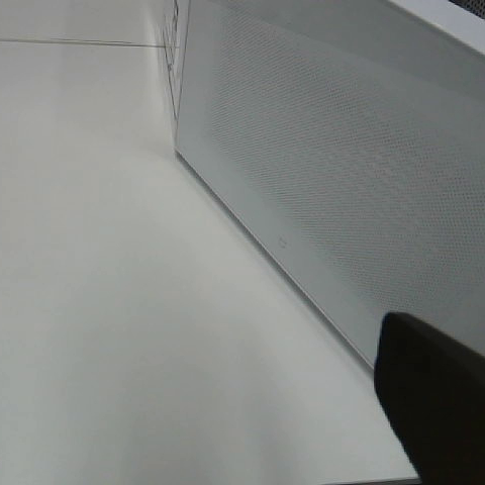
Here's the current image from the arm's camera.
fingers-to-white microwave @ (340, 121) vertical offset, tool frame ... Up: 0.02 metres
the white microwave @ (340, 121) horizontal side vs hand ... Right
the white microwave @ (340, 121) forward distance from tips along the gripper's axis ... 0.22 metres
